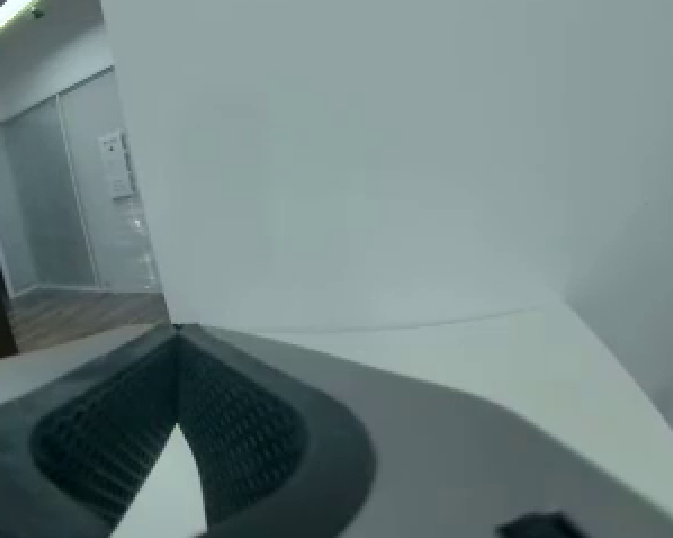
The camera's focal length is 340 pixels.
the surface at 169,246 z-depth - 79 centimetres
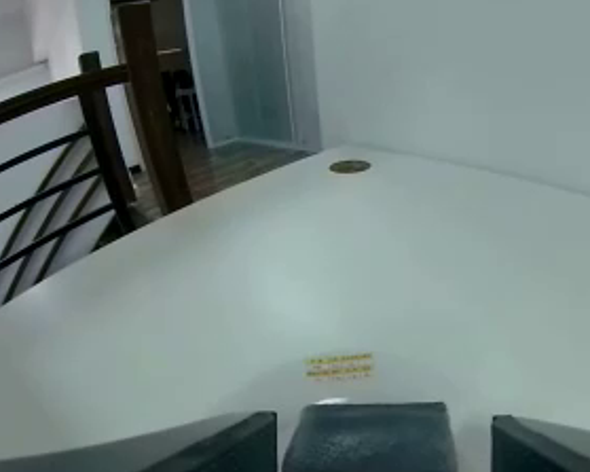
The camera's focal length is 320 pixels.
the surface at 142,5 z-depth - 138 centimetres
